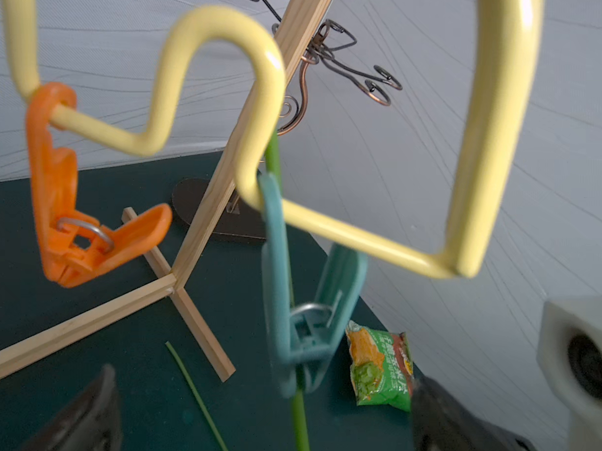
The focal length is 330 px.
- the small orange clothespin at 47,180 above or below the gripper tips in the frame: above
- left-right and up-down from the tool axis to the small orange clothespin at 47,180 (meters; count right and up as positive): (-0.06, 0.05)
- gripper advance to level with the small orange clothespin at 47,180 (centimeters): 2
